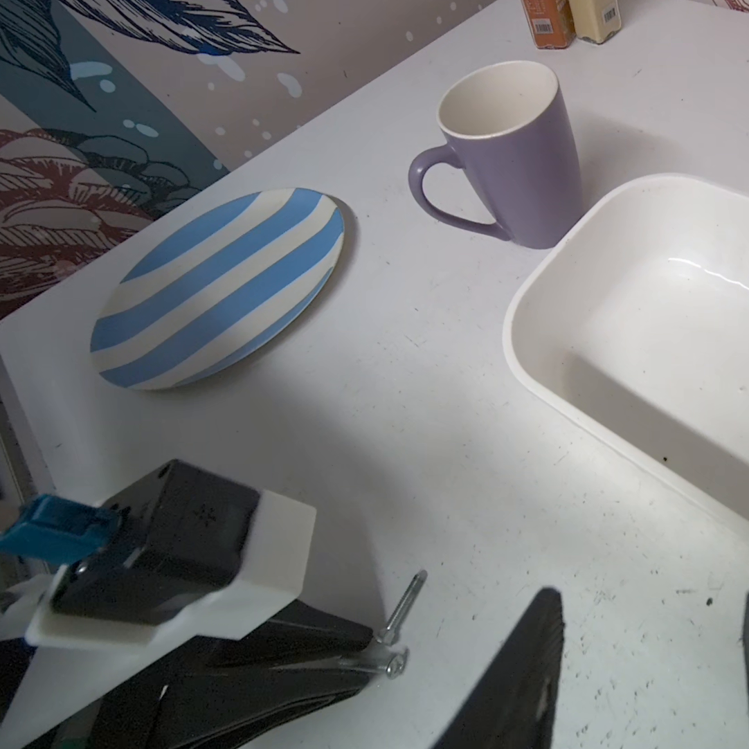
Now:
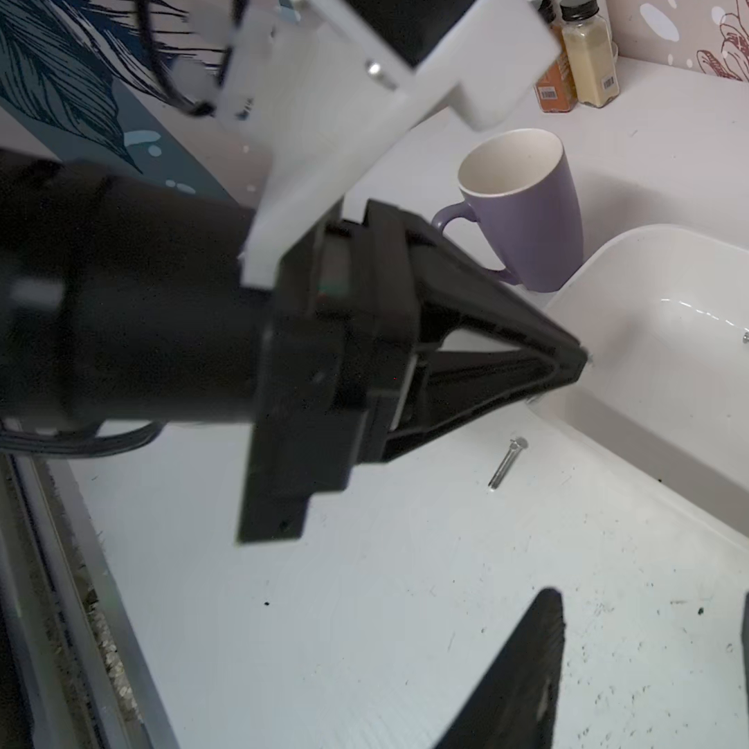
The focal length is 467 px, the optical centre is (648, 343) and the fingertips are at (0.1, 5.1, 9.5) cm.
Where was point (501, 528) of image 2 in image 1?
[492, 507]
